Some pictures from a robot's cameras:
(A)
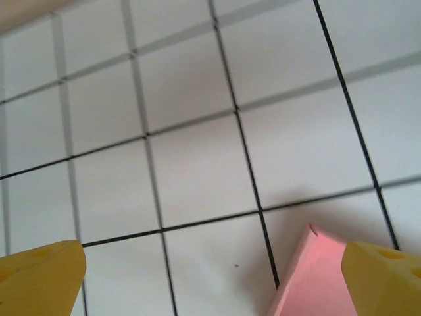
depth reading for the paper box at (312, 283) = 22.1 centimetres
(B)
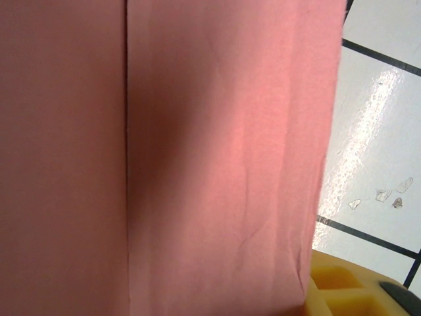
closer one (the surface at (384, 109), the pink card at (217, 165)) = The pink card at (217, 165)
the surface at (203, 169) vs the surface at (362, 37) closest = The surface at (203, 169)
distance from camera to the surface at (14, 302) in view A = 6.3 centimetres
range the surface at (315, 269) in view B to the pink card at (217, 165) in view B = 4.4 centimetres
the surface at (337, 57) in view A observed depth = 24.1 centimetres
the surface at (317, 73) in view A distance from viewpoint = 24.4 centimetres
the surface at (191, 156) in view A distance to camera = 26.4 centimetres
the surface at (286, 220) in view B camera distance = 5.5 centimetres
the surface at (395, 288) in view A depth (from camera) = 6.8 centimetres
